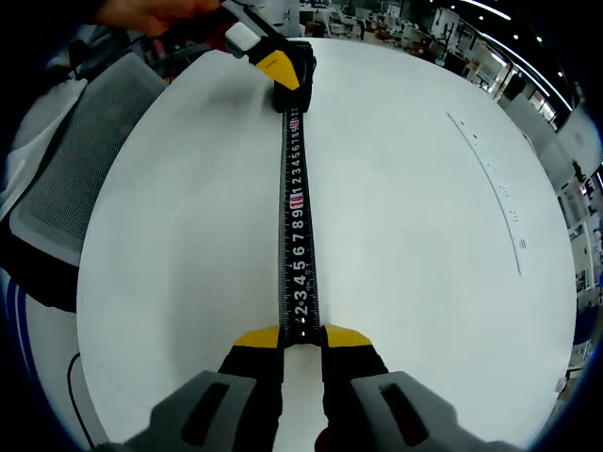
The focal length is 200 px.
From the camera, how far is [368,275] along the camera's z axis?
0.472 ft

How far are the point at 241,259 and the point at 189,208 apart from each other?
0.241 ft

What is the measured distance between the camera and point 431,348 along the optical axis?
120 mm

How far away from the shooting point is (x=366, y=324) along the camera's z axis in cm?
13.0

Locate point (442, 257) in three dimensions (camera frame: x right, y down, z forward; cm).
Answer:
(12.5, 2.3, 15.0)

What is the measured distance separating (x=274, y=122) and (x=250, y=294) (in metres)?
0.19

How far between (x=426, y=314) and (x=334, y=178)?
5.66 inches

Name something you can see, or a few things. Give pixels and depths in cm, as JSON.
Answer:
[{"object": "case", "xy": [304, 83], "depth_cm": 17.2}]

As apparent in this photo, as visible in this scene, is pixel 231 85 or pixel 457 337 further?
pixel 231 85

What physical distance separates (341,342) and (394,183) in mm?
154

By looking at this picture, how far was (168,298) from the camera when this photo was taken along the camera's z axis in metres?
0.13

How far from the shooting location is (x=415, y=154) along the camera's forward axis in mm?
195

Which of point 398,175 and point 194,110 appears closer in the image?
point 398,175

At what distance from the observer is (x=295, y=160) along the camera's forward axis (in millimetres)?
170

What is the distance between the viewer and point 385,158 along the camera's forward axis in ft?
0.62

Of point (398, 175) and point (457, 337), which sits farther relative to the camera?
point (398, 175)

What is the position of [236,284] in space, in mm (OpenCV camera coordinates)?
(-50, 39, 139)

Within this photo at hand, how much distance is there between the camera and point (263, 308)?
133mm
